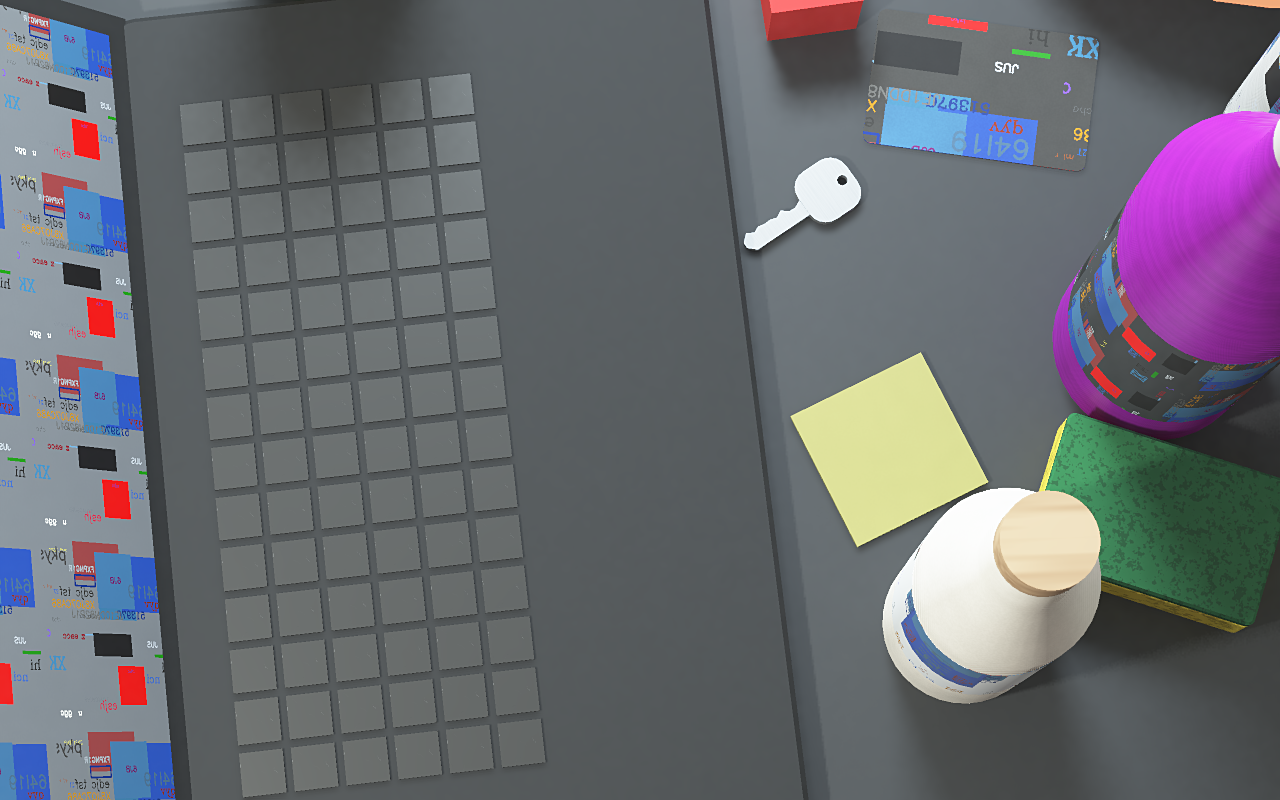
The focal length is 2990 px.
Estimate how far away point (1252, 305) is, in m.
0.931
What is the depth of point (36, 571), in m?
1.045
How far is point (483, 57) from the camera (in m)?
1.143
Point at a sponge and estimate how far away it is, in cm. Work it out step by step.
Position in the image: (1171, 520)
Opposite edges: (1132, 600), (1181, 447)
Span in pixels = √((1181 − 1132)² + (600 − 447)²) = 161 px
Physical span ≈ 5.9 cm
Depth = focal length × physical span ÷ span in pixels = 2990 × 5.9 ÷ 161 = 109.6 cm
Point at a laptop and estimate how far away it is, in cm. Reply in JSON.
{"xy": [380, 410], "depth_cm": 111.7}
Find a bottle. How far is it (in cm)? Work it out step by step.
Position in the image: (994, 593)
Opposite edges: (943, 515), (1044, 666)
Span in pixels = √((1044 − 943)² + (666 − 515)²) = 182 px
Physical span ≈ 5.9 cm
Depth = focal length × physical span ÷ span in pixels = 2990 × 5.9 ÷ 182 = 96.9 cm
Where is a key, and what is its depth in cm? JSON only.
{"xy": [812, 201], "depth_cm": 114.2}
